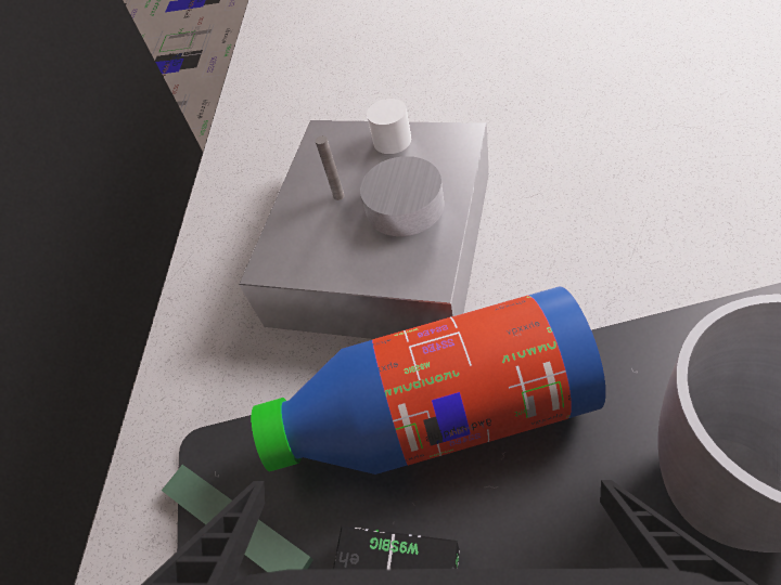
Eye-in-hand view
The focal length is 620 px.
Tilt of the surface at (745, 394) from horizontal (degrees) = 79°
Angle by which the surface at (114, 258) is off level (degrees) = 90°
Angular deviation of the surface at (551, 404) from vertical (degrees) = 20°
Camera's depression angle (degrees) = 53°
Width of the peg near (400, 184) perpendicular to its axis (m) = 0.042m
